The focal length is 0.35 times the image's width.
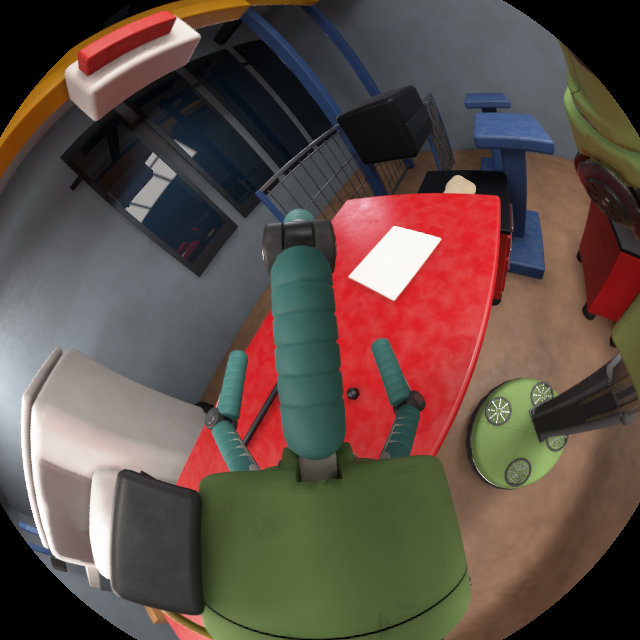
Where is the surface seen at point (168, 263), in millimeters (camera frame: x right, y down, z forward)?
(-1535, -573, 1838)

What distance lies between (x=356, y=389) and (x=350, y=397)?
0.082 ft

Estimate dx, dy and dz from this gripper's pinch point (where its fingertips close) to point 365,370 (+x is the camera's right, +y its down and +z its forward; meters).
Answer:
(0.125, 0.132, 0.423)

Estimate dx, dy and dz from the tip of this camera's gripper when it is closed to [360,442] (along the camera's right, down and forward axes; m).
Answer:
(0.103, 0.289, 0.330)

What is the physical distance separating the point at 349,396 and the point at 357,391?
24 millimetres

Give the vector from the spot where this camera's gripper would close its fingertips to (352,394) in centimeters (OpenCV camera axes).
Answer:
(8.8, 18.3, 38.6)

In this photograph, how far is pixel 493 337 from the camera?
1.081 metres

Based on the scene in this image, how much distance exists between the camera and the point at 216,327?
2398 millimetres

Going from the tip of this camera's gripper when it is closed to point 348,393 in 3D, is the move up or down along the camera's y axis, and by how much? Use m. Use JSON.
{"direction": "down", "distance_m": 0.182}

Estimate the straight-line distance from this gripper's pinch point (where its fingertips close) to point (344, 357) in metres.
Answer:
0.495

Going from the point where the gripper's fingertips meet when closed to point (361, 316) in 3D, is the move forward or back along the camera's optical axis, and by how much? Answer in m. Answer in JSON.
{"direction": "forward", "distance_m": 0.516}

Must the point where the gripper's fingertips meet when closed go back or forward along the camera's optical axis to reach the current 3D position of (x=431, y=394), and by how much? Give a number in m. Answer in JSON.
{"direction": "forward", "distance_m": 0.300}

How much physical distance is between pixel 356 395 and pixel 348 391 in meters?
0.022

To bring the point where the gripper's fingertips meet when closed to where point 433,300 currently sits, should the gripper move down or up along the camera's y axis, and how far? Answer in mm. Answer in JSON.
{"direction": "up", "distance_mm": 51}

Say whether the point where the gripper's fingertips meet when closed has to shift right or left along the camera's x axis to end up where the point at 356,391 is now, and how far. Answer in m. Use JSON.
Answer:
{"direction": "right", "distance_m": 0.098}

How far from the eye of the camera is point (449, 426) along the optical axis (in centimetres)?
37.9

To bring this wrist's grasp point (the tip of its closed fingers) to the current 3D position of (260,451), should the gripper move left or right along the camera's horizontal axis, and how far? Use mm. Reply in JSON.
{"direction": "left", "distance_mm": 177}

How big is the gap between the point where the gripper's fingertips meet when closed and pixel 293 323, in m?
0.092

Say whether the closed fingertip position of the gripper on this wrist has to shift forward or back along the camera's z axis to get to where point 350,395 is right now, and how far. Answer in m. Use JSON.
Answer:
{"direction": "forward", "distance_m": 0.387}

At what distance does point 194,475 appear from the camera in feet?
2.218
